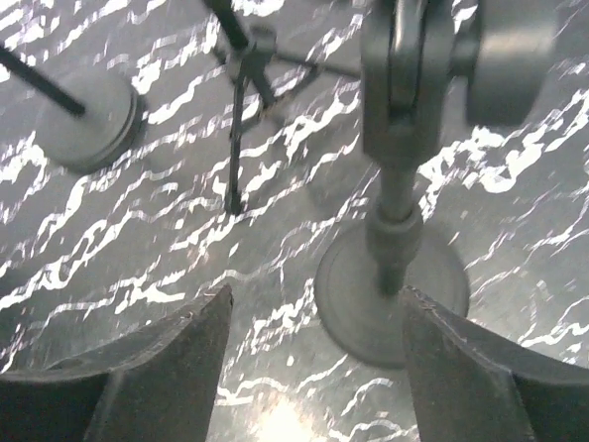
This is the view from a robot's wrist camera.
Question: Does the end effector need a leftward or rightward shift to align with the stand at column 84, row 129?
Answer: left

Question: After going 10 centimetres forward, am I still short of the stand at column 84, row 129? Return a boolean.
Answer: true

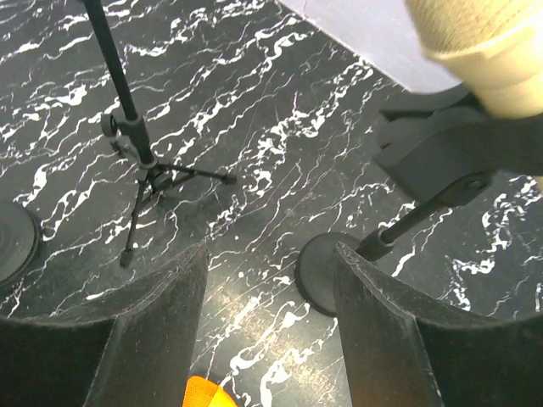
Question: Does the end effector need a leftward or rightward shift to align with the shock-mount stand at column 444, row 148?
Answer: right

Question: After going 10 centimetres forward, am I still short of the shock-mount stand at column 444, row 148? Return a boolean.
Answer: false

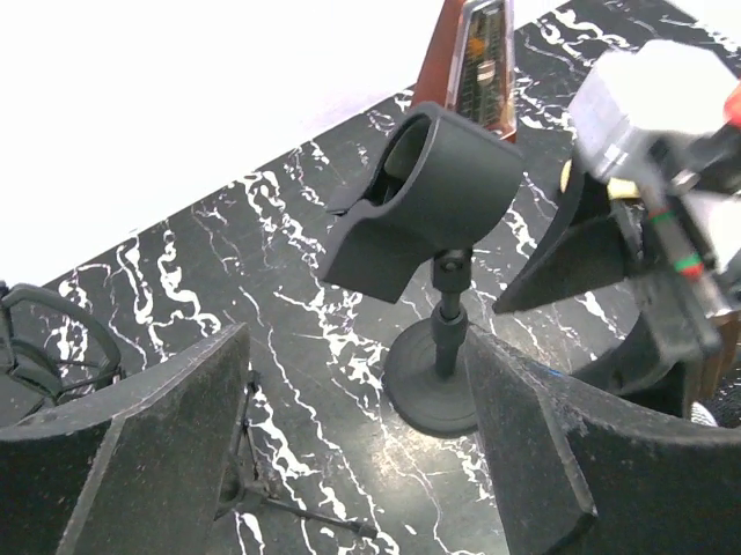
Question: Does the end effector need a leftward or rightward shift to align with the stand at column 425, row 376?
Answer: right

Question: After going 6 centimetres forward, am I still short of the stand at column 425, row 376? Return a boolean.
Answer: true

